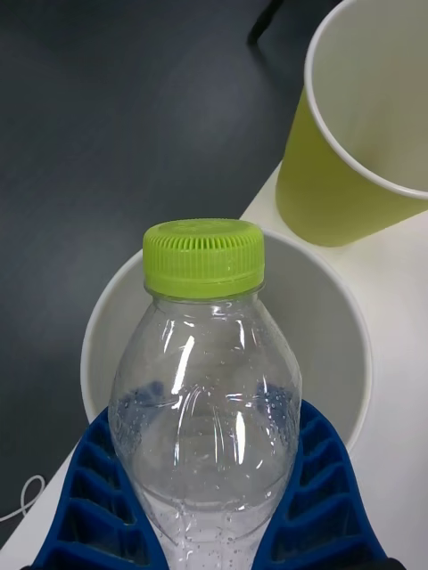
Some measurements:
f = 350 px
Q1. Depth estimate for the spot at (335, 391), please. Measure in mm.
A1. It's roughly 283 mm from the lens.

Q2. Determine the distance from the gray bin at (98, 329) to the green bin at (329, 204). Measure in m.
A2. Roughly 0.258 m in a straight line.

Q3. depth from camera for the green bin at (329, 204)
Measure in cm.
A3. Close to 36.1 cm.

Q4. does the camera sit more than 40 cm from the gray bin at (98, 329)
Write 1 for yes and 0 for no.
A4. 0

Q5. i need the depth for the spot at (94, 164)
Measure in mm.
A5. It's about 1310 mm away.

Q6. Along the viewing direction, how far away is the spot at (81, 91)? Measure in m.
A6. It's 1.357 m away.

